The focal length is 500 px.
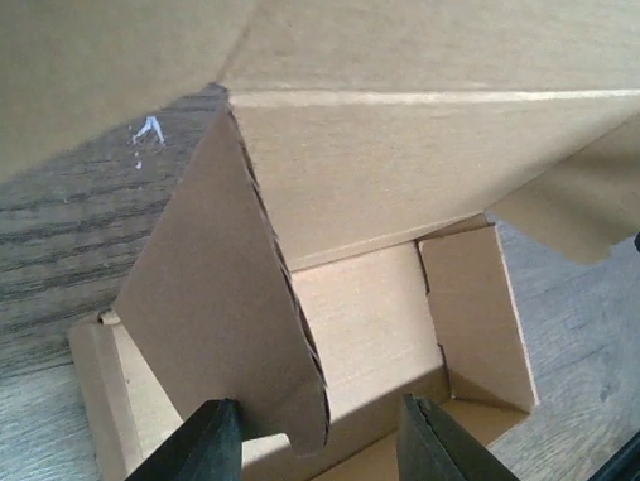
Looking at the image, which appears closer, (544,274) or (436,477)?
(436,477)

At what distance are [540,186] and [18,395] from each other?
8.21 inches

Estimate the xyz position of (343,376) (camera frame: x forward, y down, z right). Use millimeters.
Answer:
(232, 64, 11)

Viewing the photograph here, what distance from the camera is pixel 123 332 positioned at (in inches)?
7.12

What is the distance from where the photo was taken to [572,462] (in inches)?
13.17

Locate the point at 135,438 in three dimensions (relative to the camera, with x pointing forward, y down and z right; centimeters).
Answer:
(17.8, 7.2, -6.7)

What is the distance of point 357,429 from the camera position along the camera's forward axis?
0.761 feet

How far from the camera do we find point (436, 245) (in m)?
0.266

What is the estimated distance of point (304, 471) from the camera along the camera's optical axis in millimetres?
215

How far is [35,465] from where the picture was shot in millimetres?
160

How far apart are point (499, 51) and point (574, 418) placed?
34.0cm

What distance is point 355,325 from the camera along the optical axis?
0.241 metres

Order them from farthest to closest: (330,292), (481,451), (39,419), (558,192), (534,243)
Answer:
(534,243) > (330,292) > (558,192) > (39,419) > (481,451)

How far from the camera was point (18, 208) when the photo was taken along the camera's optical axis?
0.168 meters

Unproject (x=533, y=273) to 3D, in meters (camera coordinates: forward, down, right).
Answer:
(0.339, 0.023, 0.146)

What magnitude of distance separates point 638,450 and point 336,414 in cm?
29.9

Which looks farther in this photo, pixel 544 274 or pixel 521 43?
pixel 544 274

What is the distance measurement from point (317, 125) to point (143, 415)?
143 millimetres

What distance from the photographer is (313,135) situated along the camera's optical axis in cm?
8.8

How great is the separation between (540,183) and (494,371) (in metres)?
0.105

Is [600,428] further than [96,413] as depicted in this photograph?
Yes

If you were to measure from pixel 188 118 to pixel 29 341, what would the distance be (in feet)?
0.347

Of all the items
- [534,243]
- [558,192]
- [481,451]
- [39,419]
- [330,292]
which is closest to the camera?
[481,451]
